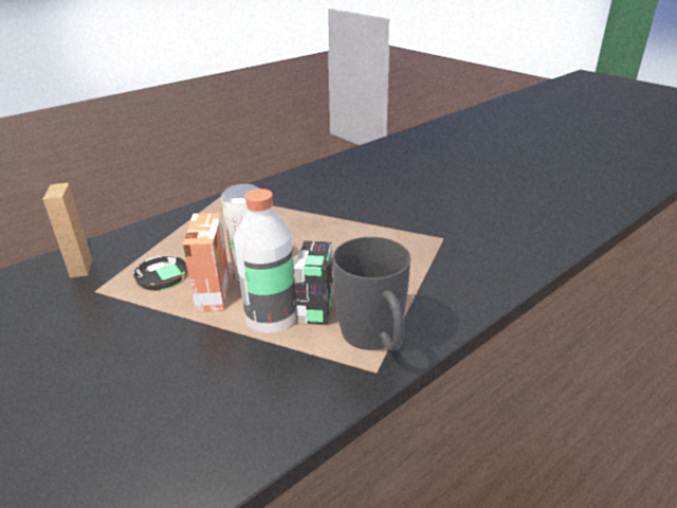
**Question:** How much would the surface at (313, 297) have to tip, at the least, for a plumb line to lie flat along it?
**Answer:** ~0°

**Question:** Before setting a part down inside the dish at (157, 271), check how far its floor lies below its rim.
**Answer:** ~0.4 inches

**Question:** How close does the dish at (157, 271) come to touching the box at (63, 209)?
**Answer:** ~2.9 inches

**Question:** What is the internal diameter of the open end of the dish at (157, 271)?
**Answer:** ~2.8 inches

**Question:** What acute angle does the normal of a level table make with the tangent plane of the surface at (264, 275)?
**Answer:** ~0°

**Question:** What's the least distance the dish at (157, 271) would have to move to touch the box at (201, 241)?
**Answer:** ~1.0 inches

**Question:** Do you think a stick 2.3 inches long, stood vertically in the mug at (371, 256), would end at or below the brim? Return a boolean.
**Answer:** True

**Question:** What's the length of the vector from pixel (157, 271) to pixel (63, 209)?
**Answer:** ~5.8 inches

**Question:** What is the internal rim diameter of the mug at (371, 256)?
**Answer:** ~3.3 inches

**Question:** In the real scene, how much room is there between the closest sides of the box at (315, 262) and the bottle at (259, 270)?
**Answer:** ~0.2 inches

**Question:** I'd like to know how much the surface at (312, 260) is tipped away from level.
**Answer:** ~0°

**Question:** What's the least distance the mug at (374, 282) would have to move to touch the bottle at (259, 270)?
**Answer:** ~2.1 inches

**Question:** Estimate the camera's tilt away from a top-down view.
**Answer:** ~57°

